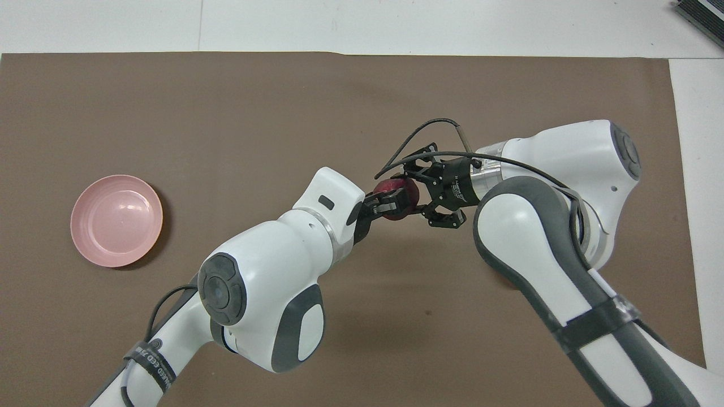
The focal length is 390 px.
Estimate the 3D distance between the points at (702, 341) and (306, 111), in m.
1.020
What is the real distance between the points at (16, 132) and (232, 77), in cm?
50.9
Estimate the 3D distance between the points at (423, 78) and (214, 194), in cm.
55.8
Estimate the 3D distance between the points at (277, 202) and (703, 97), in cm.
103.7
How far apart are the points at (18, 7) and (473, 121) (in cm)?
113.9
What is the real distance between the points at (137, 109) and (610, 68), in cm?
112.4
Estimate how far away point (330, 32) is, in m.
0.943
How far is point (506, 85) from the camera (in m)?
0.926
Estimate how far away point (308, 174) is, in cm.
88.5
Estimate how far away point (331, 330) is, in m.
0.845
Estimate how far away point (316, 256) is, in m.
0.442
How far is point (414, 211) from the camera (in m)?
0.661
